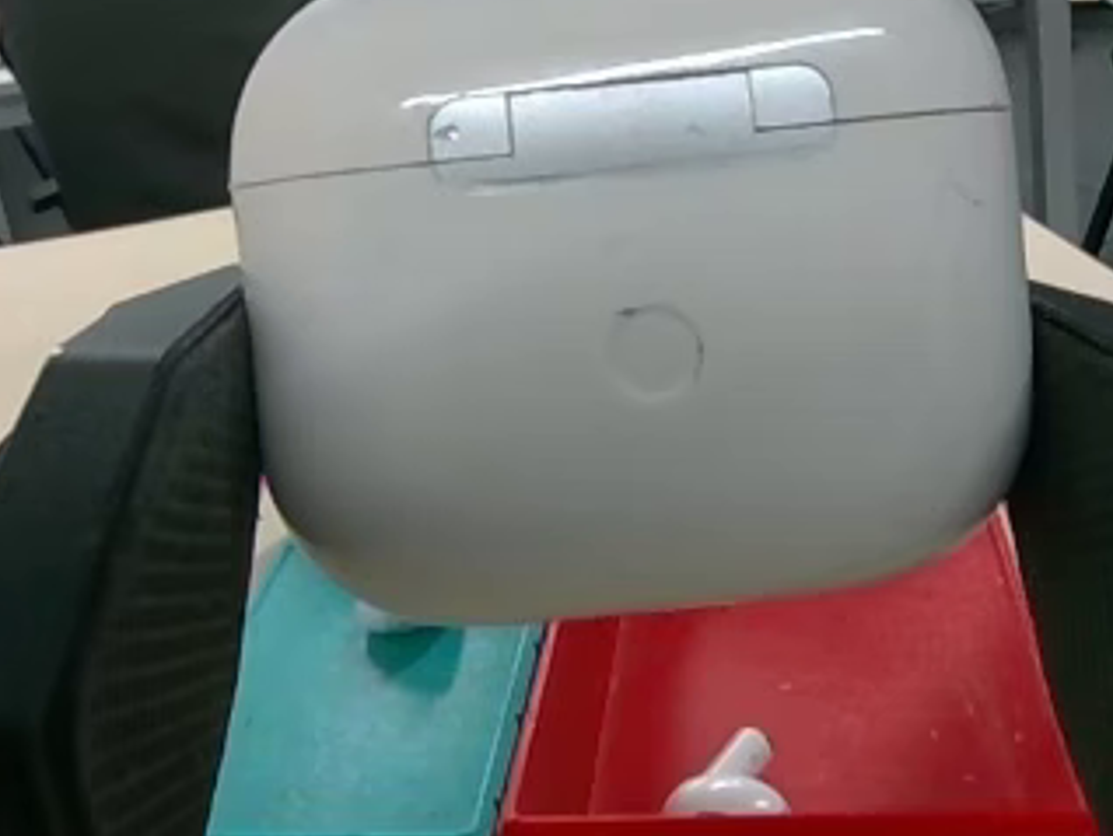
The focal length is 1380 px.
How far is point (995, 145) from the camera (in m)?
0.09
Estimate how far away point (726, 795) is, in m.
0.20
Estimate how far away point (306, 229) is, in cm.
9.1
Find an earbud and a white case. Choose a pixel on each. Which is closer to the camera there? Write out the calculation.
Earbud: at (729, 785), depth ≈ 20.5 cm
White case: at (635, 292), depth ≈ 8.8 cm
Compare the depths: 8.8 < 20.5
Closer to the camera: white case
